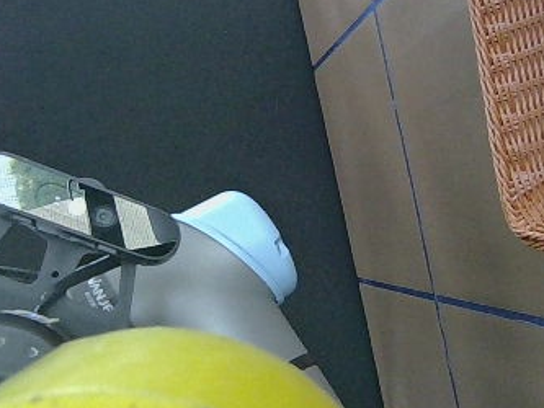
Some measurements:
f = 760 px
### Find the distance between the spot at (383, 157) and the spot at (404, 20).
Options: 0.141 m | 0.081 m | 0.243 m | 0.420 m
0.243 m

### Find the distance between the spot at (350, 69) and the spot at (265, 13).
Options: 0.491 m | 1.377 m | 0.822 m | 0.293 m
0.293 m

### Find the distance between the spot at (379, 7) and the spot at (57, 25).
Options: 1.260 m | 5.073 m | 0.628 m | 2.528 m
0.628 m

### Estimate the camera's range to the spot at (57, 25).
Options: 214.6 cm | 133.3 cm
133.3 cm

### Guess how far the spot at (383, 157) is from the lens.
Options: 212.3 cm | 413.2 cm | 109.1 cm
109.1 cm

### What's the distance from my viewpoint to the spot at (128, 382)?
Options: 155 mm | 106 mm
106 mm

